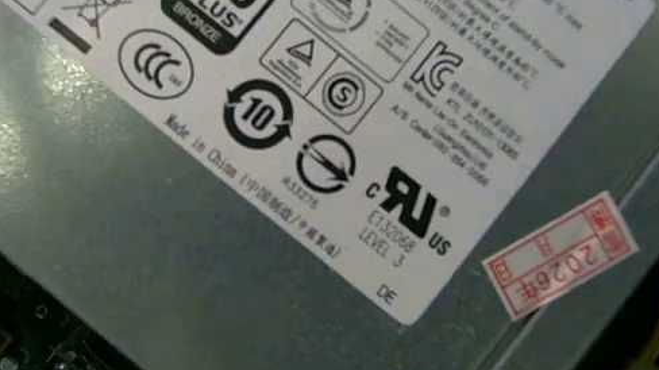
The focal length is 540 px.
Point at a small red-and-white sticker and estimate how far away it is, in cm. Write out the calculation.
Position in the image: (562, 255)
Edge pixels: (498, 292), (623, 220)
Apparent size = sqrt((623 - 498)**2 + (292 - 220)**2) = 144 px
True size ~ 1.5 cm
Distance from the camera = focal length * true size / apparent size = 540 * 1.5 / 144 = 5.6 cm
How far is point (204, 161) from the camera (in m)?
0.05
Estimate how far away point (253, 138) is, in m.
0.05
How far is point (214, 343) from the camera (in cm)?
5.2
